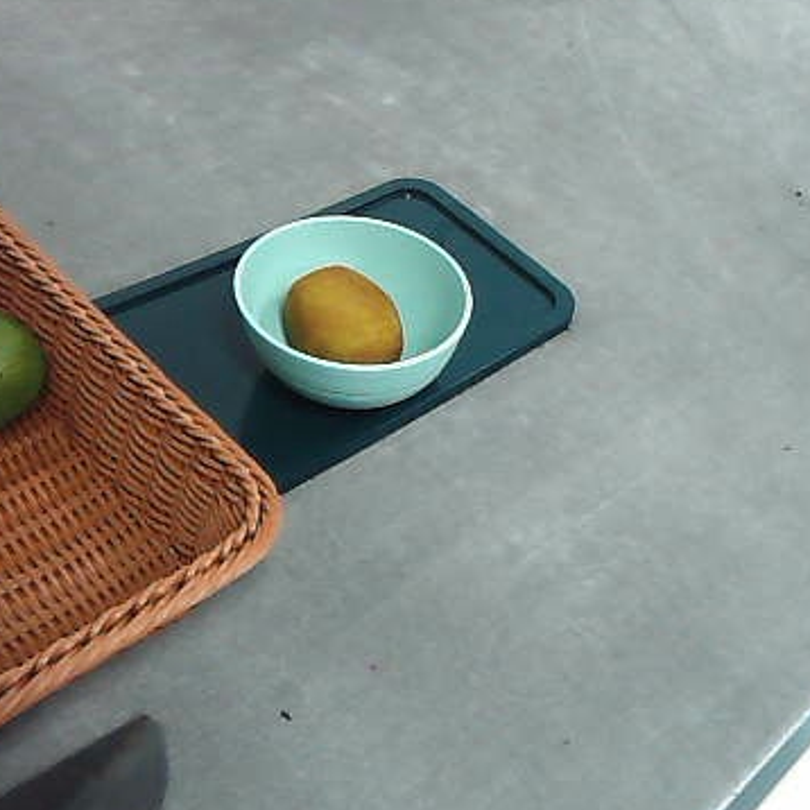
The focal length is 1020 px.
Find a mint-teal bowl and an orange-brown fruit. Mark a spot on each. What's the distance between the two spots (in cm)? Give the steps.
Mint-teal bowl: at (424, 360), depth: about 52.0 cm
Orange-brown fruit: at (342, 313), depth: about 52.8 cm
Gap across the image: about 4.9 cm
Depth gap = 52.8 - 52.0 = 0.8 cm
Distance = sqrt(gap across the image^2 + depth gap^2) = sqrt(4.9^2 + 0.8^2) = 5.0 cm
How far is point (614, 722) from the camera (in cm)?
46.4
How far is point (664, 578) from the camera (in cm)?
52.1
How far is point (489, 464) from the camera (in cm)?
54.9
